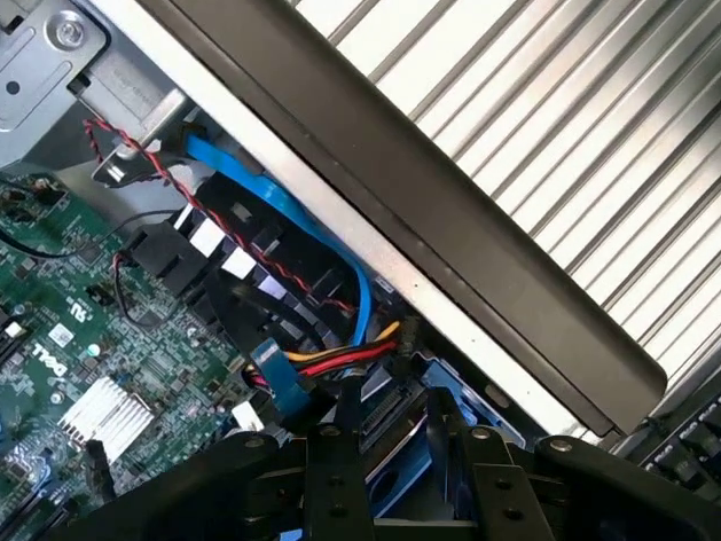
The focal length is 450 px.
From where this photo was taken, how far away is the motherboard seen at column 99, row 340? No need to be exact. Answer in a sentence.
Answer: The estimated depth of the motherboard seen at column 99, row 340 from the camera is 0.30 m.
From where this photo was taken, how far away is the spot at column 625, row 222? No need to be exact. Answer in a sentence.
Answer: The estimated depth of the spot at column 625, row 222 from the camera is 0.34 m.
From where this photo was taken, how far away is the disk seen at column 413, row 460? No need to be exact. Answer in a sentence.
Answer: The estimated depth of the disk seen at column 413, row 460 from the camera is 0.21 m.
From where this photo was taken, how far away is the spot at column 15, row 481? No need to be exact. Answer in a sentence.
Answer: The estimated depth of the spot at column 15, row 481 from the camera is 0.30 m.
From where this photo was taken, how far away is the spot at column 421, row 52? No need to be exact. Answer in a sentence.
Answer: The estimated depth of the spot at column 421, row 52 from the camera is 0.32 m.
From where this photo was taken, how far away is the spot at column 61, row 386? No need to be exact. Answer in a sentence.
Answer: The estimated depth of the spot at column 61, row 386 from the camera is 0.30 m.
